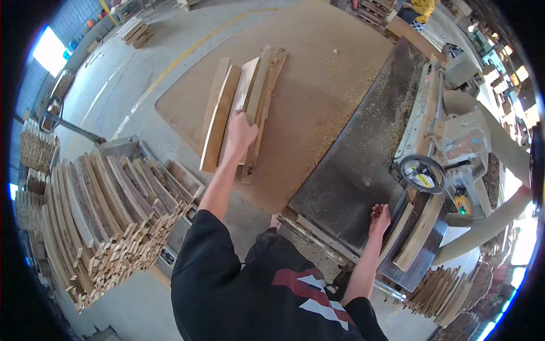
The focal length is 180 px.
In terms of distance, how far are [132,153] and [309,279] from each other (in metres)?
1.877

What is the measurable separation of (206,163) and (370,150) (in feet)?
2.098

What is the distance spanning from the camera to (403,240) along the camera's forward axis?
0.592 metres

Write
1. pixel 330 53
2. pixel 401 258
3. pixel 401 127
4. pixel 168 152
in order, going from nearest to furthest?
pixel 401 258 < pixel 401 127 < pixel 330 53 < pixel 168 152

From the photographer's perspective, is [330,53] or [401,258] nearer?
[401,258]

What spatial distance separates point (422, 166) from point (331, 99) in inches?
19.15

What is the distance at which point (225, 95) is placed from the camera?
0.615 m

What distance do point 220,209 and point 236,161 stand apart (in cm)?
13.8

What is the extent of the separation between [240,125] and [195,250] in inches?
14.33

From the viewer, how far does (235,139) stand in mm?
475

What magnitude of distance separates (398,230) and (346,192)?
0.287 m

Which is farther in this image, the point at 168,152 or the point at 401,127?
the point at 168,152

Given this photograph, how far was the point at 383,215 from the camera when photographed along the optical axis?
0.550 m

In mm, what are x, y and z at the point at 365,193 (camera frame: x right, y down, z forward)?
(356, 111, 634)

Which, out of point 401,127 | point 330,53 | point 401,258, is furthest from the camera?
point 330,53

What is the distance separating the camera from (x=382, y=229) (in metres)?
0.521

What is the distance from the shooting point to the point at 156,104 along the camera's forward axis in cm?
67.6

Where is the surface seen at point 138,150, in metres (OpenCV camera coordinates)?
(-1.430, -0.164, 1.370)

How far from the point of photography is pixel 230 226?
1401 millimetres

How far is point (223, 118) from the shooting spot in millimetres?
604

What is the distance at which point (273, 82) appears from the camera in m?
0.691

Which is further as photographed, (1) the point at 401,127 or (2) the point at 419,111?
(1) the point at 401,127

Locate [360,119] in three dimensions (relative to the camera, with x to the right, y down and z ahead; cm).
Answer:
(36.5, -20.3, 68.8)
